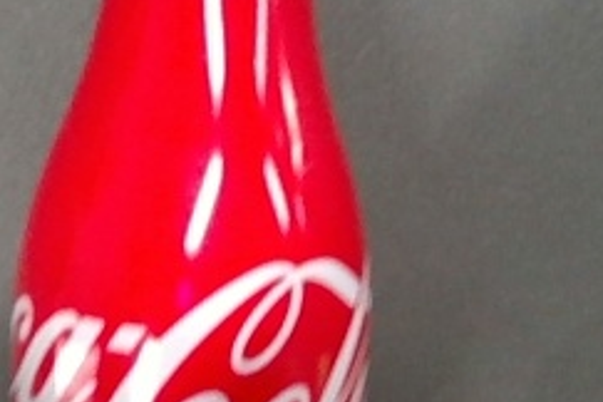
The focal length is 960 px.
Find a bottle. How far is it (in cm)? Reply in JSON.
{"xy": [197, 254], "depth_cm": 11.4}
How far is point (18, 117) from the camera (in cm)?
15.8
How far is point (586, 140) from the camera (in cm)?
16.9
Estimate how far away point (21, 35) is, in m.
0.156
